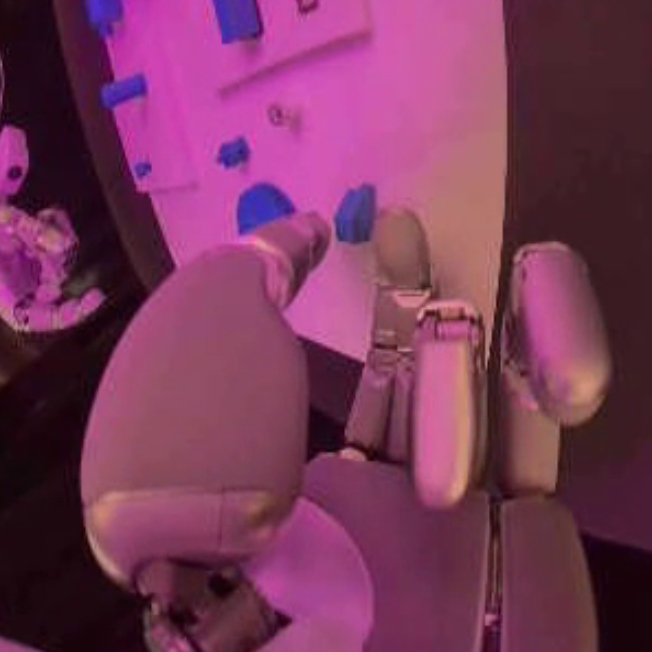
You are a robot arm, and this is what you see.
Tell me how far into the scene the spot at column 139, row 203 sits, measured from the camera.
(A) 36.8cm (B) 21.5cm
(A)
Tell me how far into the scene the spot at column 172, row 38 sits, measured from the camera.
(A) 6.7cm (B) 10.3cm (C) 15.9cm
(C)
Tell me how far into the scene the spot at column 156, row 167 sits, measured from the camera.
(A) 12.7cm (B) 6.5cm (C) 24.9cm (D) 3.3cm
(C)
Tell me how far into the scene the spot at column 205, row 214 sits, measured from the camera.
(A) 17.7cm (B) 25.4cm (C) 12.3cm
(B)
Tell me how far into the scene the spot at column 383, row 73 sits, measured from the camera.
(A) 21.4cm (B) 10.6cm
(B)
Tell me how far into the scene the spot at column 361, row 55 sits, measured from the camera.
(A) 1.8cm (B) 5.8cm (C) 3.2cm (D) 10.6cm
(D)
